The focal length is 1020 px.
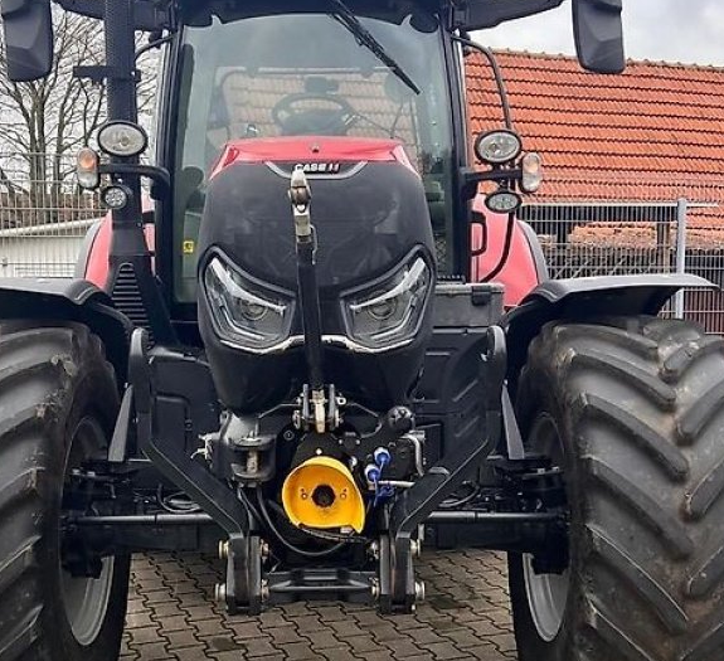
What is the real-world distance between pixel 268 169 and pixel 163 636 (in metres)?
2.25

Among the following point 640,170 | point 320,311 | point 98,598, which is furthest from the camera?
point 640,170

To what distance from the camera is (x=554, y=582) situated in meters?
3.50

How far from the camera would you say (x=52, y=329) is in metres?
3.13

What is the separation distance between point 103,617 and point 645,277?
2132 millimetres

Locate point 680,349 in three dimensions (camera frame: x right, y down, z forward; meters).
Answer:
(0.94, 0.06, 3.05)

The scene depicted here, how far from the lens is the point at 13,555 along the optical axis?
2.75m

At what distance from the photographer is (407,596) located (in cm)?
283

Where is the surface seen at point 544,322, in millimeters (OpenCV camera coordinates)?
(624, -26, 3512)

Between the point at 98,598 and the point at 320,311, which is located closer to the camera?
the point at 320,311

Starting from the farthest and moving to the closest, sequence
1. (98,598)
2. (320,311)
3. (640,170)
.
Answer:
(640,170) > (98,598) > (320,311)

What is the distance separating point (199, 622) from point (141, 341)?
5.97 ft

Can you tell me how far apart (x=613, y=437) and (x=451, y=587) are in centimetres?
224

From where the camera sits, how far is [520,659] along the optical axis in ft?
11.7

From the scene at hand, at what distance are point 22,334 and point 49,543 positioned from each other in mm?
646

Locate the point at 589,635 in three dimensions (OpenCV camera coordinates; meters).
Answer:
(0.64, 0.86, 2.87)

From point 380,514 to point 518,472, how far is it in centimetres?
63

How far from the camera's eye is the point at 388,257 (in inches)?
110

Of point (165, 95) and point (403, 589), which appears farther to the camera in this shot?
point (165, 95)

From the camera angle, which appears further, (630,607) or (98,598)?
(98,598)

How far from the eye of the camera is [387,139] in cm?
382

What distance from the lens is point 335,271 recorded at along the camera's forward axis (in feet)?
9.06

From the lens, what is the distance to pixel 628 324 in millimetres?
3235
